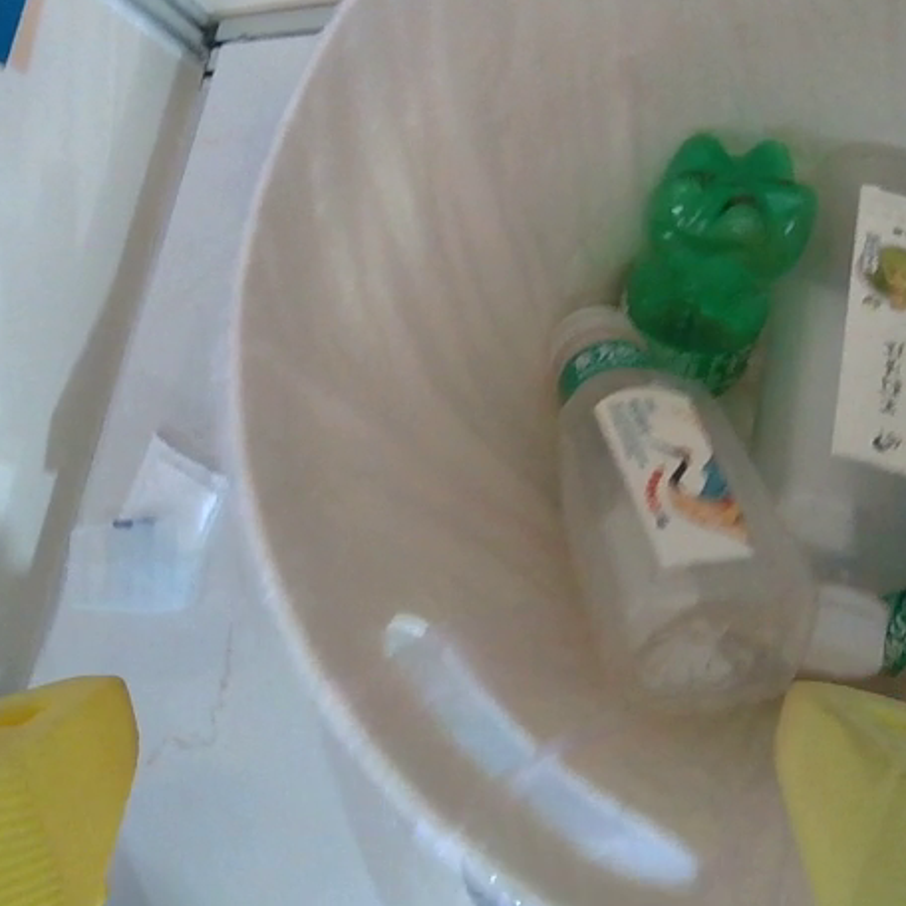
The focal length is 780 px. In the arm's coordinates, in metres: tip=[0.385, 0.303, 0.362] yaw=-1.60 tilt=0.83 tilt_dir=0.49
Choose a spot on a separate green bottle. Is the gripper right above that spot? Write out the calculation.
Separate green bottle: pixel (730, 219)
Where the gripper would land: (698, 663)
Error right in the image: about 0.012 m
Error up in the image: about 0.155 m
Image right, in the arm's axes = (cos(yaw), sin(yaw)) = (cos(-1.60), sin(-1.60)) = (-0.029, -1.000)
Image up, in the arm's axes = (-sin(yaw), cos(yaw)) = (1.000, -0.029)
Move = error right * image right + error up * image up = 0.012 * (-0.029, -1.000) + 0.155 * (1.000, -0.029) = (0.155, -0.016) m
Target = tip + move = (0.385, 0.303) + (0.155, -0.016) = (0.540, 0.287) m
Length of the move = sqrt(0.155^2 + (-0.016)^2) = 0.156 m
Lined up (within 0.02 m)? 0.156 >= 0.02, so no
